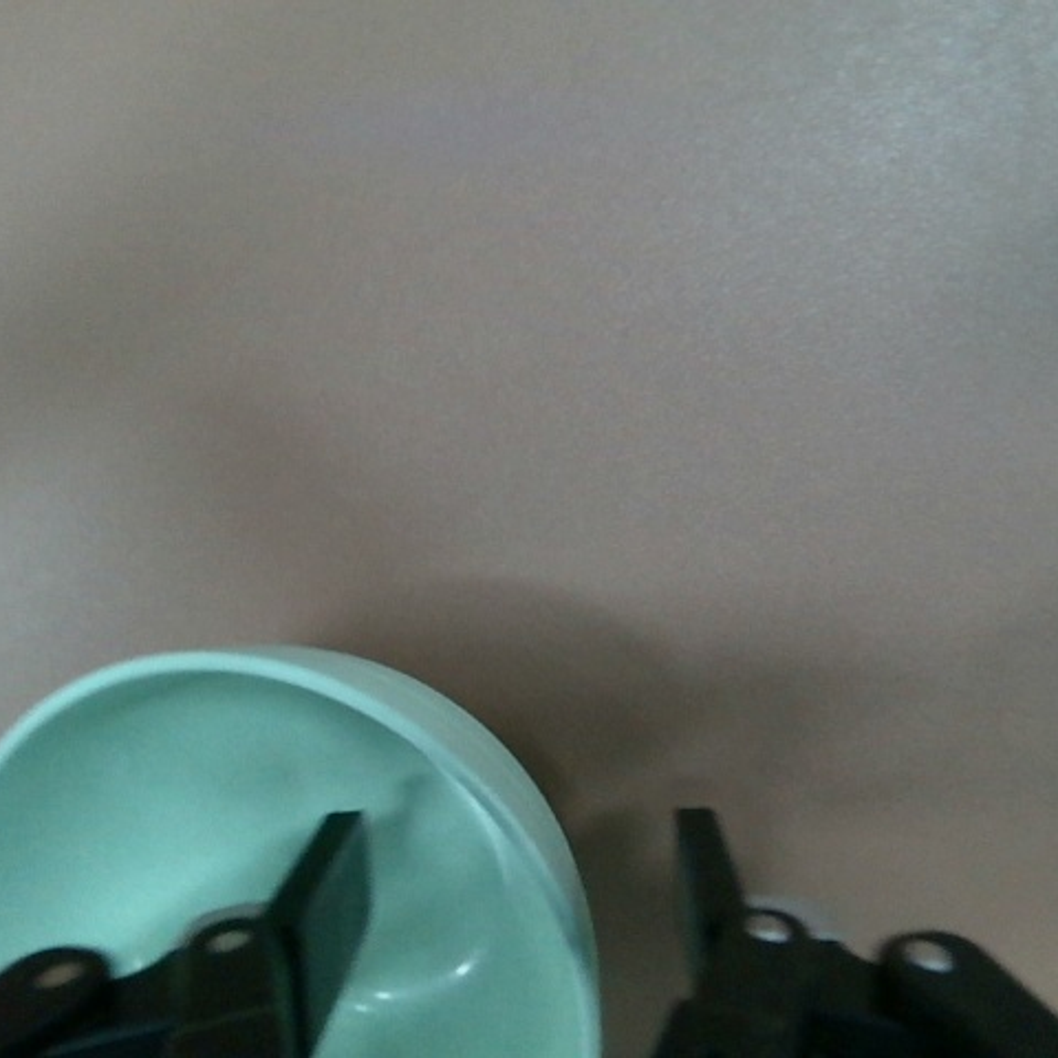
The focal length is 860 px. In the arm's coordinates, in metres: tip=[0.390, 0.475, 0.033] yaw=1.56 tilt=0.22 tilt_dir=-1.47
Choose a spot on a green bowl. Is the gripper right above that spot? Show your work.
Green bowl: at (159, 792)
Going straight down, the gripper lands at: (545, 802)
Gap right in the image ≈ -0.074 m
Gap up in the image ≈ 0.007 m
Image right, in the arm's axes = (cos(yaw), sin(yaw)) = (cos(1.56), sin(1.56)) = (0.011, 1.000)
Image up, in the arm's axes = (-sin(yaw), cos(yaw)) = (-1.000, 0.011)
Move = gap right × image right + gap up × image up = -0.074 × (0.011, 1.000) + 0.007 × (-1.000, 0.011) = (-0.008, -0.074) m
New position = tip + move = (0.390, 0.475) + (-0.008, -0.074) = (0.382, 0.401) m
Distance to move = √((-0.008)² + (-0.074)²) = 0.074 m
Lined up (within 0.02 m)? 0.074 ≥ 0.02, so no
